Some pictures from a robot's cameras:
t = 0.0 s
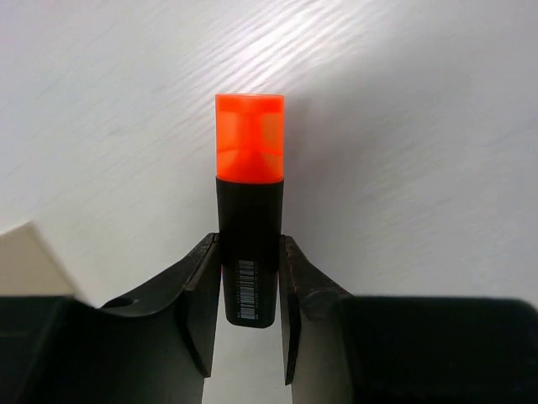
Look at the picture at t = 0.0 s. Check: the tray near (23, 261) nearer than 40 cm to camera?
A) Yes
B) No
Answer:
A)
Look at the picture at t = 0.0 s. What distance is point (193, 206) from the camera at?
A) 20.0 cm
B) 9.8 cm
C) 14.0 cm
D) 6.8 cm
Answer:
A)
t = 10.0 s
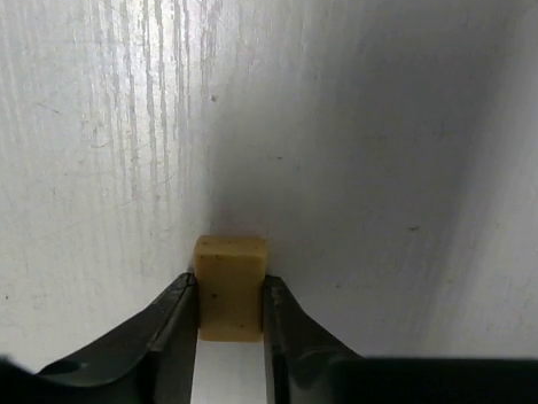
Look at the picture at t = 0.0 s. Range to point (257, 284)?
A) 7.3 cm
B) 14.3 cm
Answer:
B)
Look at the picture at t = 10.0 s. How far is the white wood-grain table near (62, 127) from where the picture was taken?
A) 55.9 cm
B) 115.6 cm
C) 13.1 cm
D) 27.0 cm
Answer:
C)
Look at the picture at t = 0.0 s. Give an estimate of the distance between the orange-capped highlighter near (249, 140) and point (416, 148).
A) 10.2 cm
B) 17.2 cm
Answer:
A)
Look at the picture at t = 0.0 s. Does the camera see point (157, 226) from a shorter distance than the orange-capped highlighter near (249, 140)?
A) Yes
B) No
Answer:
B)
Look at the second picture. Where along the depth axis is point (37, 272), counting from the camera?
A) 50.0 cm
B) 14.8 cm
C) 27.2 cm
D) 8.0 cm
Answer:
B)
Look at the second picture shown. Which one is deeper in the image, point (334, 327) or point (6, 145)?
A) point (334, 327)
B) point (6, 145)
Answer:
A)
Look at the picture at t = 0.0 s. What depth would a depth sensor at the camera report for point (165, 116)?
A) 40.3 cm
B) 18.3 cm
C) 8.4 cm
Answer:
B)
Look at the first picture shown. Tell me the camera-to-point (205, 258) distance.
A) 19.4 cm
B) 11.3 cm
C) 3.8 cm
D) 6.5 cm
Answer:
B)
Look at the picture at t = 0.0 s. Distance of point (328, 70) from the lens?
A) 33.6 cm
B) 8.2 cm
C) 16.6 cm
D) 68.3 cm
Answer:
C)
